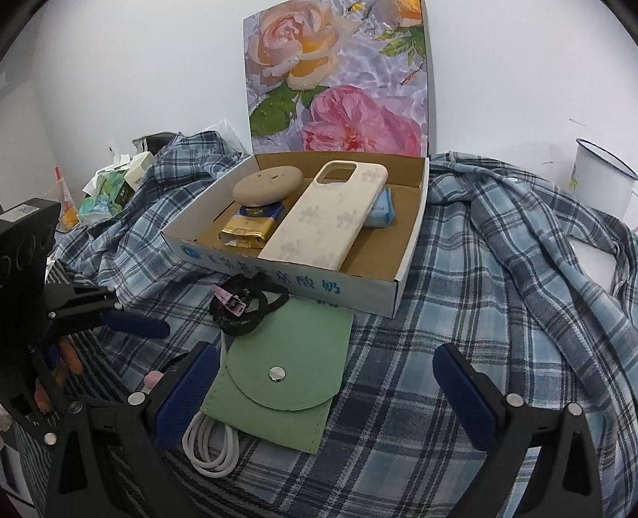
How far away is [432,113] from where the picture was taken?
0.315 m

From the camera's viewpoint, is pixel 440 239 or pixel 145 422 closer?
pixel 145 422

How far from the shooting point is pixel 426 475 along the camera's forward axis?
0.087 m

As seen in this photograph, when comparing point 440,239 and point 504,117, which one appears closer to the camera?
point 440,239

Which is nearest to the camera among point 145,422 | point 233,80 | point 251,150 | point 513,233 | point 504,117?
point 145,422

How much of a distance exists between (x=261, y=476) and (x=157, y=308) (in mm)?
185

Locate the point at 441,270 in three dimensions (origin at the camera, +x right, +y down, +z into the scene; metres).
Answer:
(0.097, 0.009, 0.187)

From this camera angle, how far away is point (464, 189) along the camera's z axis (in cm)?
23.4

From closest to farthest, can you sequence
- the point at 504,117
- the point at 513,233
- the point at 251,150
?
the point at 513,233 → the point at 504,117 → the point at 251,150

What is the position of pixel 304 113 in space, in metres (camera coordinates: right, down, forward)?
(-0.023, -0.219, 0.343)

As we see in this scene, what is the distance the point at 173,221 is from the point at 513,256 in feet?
1.069

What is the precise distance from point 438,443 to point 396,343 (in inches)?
2.73

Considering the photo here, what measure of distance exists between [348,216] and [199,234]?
0.180m

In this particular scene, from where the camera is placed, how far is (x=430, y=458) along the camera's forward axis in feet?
0.305

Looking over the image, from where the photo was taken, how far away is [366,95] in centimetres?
28.8

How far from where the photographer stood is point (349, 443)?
0.361 ft

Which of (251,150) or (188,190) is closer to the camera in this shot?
(188,190)

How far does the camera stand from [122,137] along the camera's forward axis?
0.663m

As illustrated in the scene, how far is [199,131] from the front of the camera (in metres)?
0.524

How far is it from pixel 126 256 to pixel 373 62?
0.444m

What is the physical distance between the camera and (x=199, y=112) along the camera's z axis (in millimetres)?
482

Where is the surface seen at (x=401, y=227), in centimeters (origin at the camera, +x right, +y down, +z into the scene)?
(7.6, -2.9, 23.0)

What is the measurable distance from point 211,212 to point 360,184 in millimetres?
182
